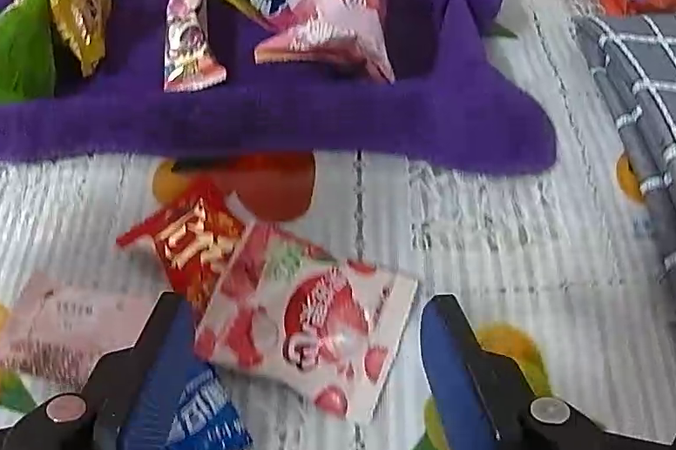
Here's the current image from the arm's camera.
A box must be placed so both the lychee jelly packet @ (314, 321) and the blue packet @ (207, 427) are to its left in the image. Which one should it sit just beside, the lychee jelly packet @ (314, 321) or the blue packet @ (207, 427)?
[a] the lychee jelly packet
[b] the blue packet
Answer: a
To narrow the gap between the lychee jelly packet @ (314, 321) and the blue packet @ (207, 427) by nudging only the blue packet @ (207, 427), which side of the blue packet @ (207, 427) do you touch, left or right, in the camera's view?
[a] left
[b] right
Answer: a
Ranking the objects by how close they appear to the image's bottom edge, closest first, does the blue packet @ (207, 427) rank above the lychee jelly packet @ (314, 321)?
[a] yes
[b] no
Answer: a
